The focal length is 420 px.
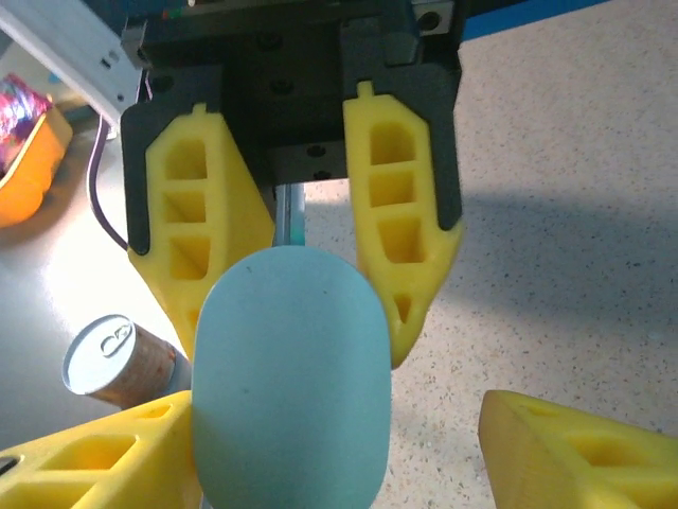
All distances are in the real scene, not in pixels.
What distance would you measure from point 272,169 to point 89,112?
2.593ft

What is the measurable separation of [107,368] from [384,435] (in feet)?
1.156

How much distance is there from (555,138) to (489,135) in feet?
0.226

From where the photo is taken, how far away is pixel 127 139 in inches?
4.02

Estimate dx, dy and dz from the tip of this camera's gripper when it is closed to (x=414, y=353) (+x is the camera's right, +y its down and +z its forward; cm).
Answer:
(6.3, 4.8, 26.7)

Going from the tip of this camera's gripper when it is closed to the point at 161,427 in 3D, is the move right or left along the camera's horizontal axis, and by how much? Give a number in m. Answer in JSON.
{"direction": "left", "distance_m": 0.033}

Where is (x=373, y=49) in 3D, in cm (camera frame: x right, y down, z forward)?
(0.8, -5.2, 10.2)

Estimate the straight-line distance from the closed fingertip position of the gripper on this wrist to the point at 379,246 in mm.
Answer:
38

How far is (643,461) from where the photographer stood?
0.207 feet

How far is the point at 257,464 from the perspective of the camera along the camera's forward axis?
3.07 inches

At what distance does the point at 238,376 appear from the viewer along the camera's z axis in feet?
0.262

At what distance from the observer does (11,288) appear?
21.60 inches

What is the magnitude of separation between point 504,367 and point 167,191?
310 millimetres

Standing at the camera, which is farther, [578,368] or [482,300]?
[482,300]

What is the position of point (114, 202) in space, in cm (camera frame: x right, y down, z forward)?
(-31.8, -8.0, 58.0)

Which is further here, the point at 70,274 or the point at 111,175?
the point at 111,175

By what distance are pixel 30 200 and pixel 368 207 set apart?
70.1 centimetres

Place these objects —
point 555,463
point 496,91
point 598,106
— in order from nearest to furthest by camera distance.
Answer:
point 555,463, point 598,106, point 496,91

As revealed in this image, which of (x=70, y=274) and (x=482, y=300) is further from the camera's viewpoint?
(x=70, y=274)

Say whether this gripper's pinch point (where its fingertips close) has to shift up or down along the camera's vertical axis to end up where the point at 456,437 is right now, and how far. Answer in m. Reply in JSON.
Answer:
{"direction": "down", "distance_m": 0.102}

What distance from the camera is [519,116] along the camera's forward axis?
1.574ft

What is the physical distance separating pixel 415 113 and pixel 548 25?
1.963ft

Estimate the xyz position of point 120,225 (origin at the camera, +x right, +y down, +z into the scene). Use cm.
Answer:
(-29.4, -4.5, 55.0)

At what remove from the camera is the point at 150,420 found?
76mm

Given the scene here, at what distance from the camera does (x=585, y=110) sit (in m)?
0.458

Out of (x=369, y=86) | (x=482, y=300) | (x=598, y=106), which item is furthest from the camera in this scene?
(x=598, y=106)

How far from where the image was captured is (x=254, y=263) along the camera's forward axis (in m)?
0.085
